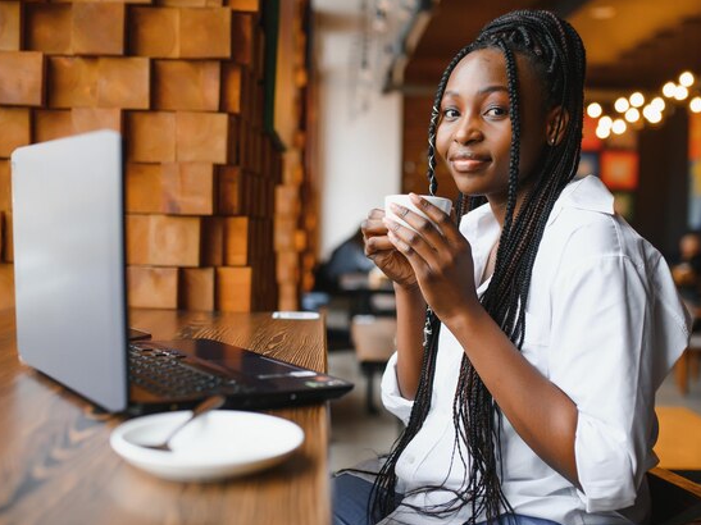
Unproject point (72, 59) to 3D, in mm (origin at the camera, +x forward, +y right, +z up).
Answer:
(2063, -739, 540)

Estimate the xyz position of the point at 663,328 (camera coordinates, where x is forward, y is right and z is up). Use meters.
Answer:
(1.12, 0.46, -0.10)

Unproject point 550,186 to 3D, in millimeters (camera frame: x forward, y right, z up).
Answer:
(1292, 338, 129)

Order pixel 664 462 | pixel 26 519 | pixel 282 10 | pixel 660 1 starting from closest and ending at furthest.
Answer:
pixel 26 519
pixel 664 462
pixel 282 10
pixel 660 1

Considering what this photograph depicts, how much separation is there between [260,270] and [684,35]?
7.28m

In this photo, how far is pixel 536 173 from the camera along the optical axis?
1324 mm

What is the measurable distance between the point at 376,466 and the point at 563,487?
48cm

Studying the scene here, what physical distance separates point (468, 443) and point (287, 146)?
8.12 feet

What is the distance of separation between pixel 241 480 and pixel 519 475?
597 millimetres

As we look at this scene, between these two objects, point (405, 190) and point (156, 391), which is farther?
point (405, 190)

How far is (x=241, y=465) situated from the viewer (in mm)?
683

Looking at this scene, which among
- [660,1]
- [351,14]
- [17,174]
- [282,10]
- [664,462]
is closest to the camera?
[17,174]

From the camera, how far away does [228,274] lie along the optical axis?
2.19 m

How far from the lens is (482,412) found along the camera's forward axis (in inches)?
46.6

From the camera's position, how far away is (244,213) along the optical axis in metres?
2.27

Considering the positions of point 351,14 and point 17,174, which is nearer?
point 17,174

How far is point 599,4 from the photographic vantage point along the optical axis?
7275mm

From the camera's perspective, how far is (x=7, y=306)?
2.11 metres

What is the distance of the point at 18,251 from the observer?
1119 millimetres

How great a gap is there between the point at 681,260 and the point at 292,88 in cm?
829

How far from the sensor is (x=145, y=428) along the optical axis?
783 mm

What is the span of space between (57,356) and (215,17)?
1.31 m

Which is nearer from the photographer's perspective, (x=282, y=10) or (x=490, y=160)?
(x=490, y=160)
